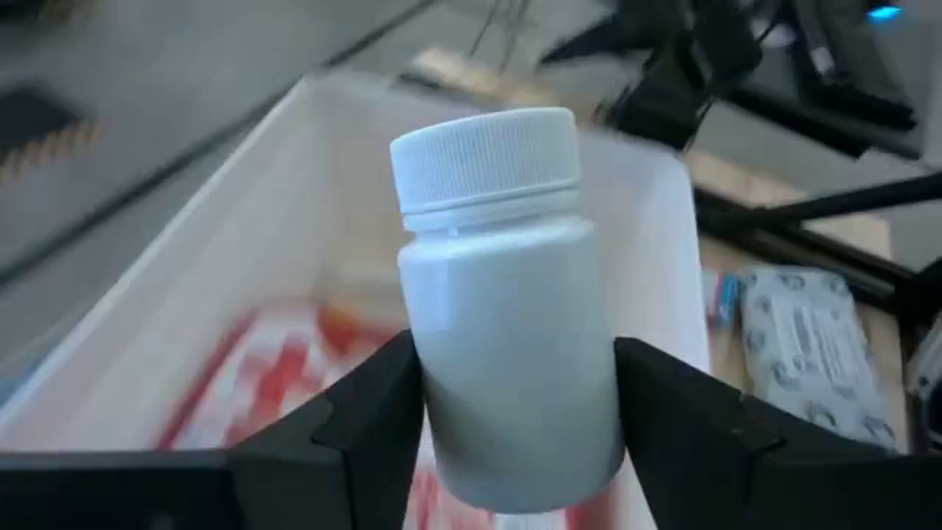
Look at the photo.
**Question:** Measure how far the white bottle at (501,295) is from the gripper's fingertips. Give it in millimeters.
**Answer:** 31 millimeters, roughly.

